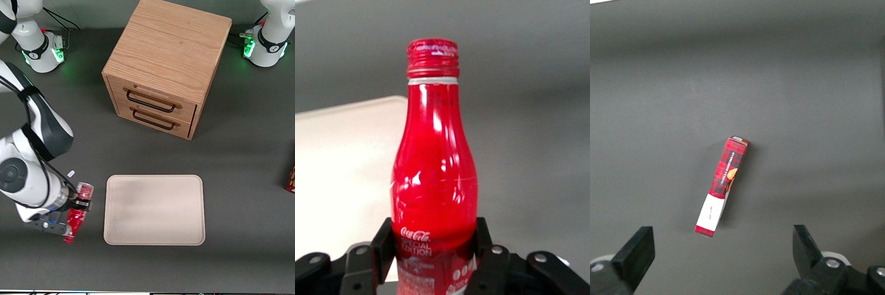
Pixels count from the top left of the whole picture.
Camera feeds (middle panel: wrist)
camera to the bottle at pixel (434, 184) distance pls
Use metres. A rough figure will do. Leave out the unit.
0.12
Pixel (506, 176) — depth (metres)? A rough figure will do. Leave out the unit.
0.33
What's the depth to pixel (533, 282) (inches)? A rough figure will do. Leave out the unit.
4
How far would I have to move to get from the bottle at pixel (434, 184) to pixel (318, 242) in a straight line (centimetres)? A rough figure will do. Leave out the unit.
34
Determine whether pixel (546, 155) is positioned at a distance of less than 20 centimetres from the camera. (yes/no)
No
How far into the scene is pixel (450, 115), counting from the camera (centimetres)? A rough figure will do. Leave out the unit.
13
